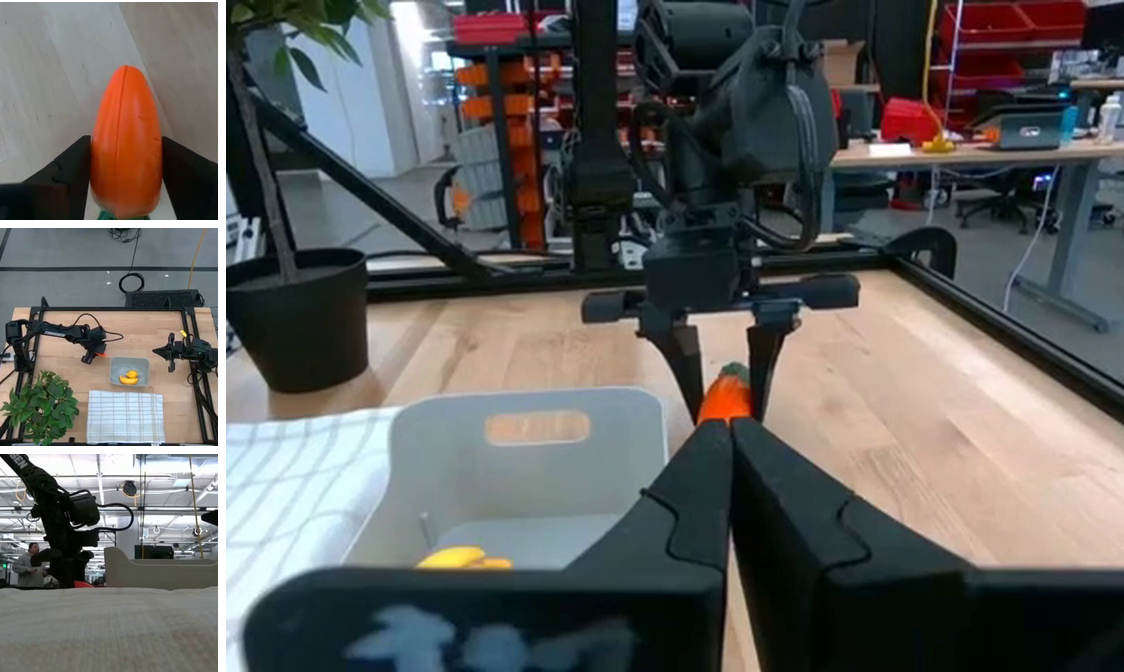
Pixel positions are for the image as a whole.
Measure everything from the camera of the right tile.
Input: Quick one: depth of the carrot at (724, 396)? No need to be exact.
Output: About 0.39 m.
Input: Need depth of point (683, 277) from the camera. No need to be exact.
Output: About 0.34 m.
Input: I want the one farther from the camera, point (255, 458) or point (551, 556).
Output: Point (255, 458).
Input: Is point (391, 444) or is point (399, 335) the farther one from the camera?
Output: Point (399, 335).
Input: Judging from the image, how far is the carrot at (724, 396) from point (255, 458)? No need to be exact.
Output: About 0.30 m.
